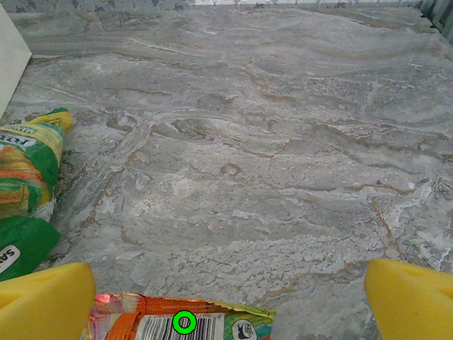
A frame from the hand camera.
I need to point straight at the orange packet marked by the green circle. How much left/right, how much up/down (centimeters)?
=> 1.9 centimeters to the left; 3.7 centimeters down.
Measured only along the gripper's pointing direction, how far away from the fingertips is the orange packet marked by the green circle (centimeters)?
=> 0.9 centimeters.
